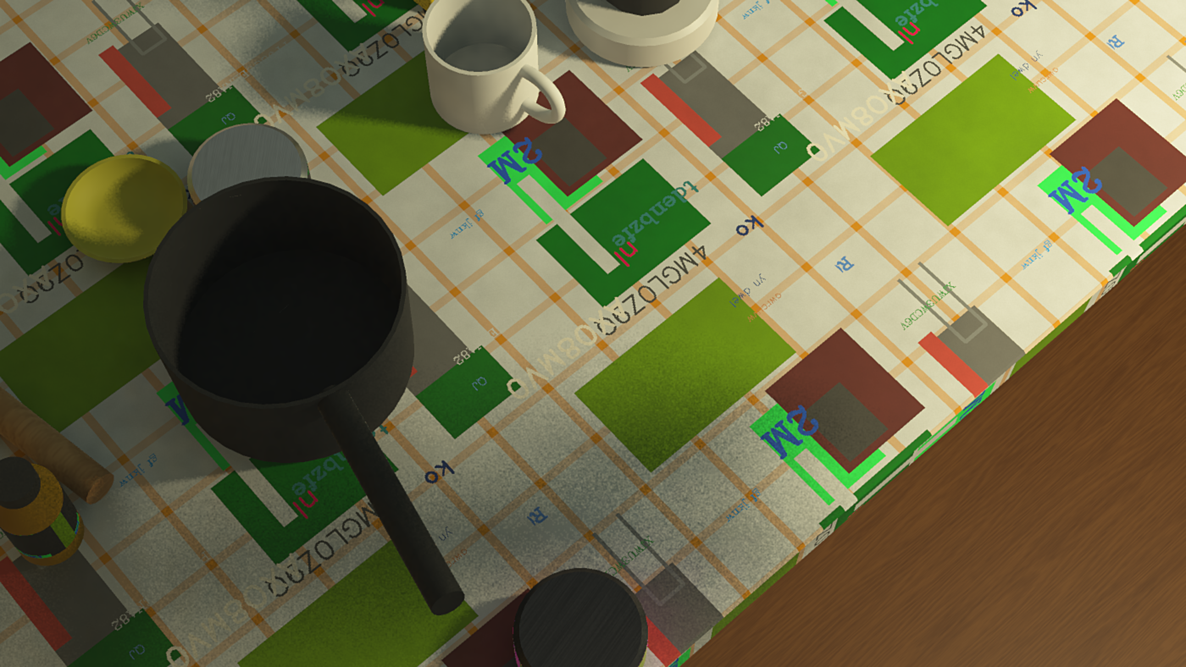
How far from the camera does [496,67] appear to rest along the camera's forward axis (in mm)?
1434

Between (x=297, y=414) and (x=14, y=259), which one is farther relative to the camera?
(x=14, y=259)

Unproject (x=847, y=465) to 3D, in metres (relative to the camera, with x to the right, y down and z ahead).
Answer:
(0.171, 0.089, 1.296)

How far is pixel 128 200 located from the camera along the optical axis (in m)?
1.382

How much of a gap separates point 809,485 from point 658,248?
0.675 feet

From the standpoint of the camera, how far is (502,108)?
1.387m

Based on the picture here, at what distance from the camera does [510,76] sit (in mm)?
1357

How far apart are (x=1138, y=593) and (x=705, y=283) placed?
0.900m

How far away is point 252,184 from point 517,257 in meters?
0.197

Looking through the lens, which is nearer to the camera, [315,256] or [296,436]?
[296,436]

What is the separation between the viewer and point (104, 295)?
135.3cm

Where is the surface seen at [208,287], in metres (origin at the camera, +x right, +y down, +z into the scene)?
(-0.269, -0.032, 1.349)

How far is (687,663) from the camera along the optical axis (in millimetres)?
2005

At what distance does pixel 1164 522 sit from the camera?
2075 millimetres

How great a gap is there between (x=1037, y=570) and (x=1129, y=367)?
0.890ft

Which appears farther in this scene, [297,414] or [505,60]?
[505,60]

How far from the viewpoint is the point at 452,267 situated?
4.471 feet
